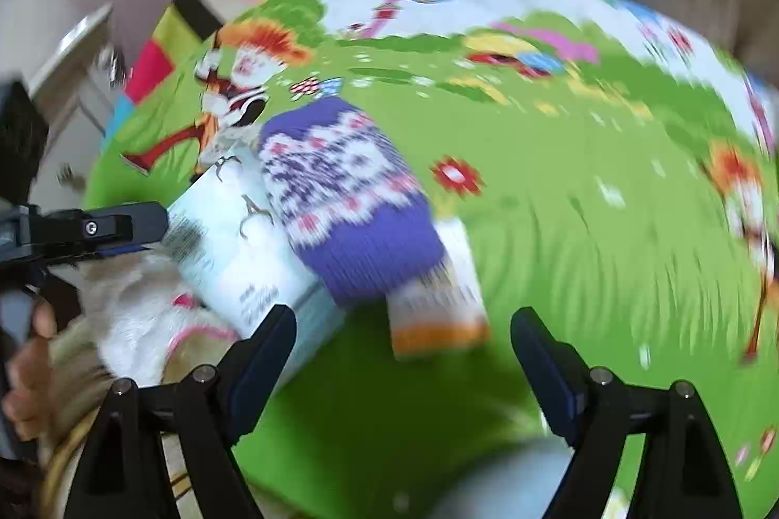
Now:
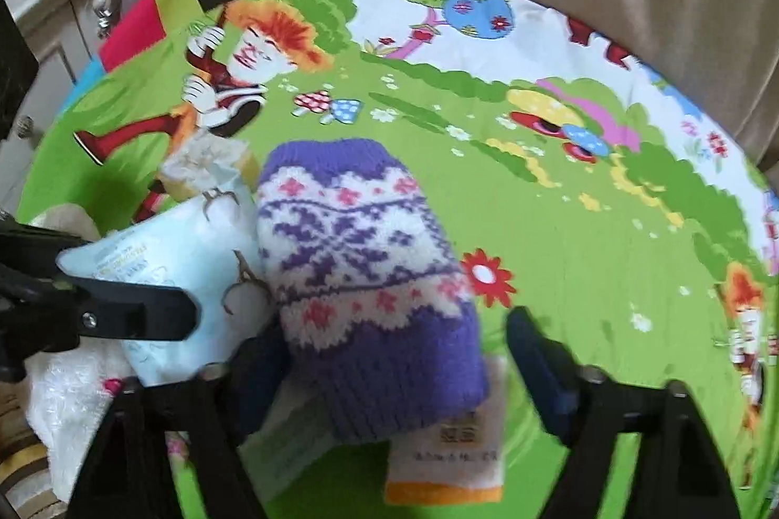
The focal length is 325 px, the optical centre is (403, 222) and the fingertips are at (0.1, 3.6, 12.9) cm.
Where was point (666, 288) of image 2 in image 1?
[638, 167]
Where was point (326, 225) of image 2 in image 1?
[305, 166]
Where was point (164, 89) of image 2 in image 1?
[186, 107]
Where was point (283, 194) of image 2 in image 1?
[273, 155]
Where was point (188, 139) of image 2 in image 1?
[214, 137]
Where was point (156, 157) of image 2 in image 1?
[191, 157]
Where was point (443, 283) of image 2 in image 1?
[393, 183]
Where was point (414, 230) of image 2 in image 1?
[369, 153]
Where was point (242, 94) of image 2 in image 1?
[248, 96]
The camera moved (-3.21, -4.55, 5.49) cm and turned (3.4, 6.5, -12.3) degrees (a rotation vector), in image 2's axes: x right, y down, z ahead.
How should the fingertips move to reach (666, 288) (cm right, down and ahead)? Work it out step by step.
Match in image 1: (638, 167)
Lens distortion: too large to triangulate
Depth by eye ≈ 19.6 cm
Right of the camera ≈ 21.4 cm
Down from the camera ≈ 5.4 cm
From the fingertips = (right, down, depth) - fingertips = (21.4, 5.4, 19.6) - (0.1, 3.6, 12.9) = (21.3, 1.8, 6.7) cm
Would the fingertips close on that exact spot? no
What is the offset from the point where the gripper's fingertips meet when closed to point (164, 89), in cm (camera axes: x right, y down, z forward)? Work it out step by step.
Match in image 1: (186, 107)
Lens distortion: too large to triangulate
Depth by eye ≈ 20.2 cm
Right of the camera ≈ -20.3 cm
Down from the camera ≈ -11.3 cm
From the fingertips = (right, down, depth) - fingertips = (-20.3, -11.3, 20.2) - (0.1, 3.6, 12.9) = (-20.4, -14.9, 7.3) cm
Would the fingertips close on that exact spot? no
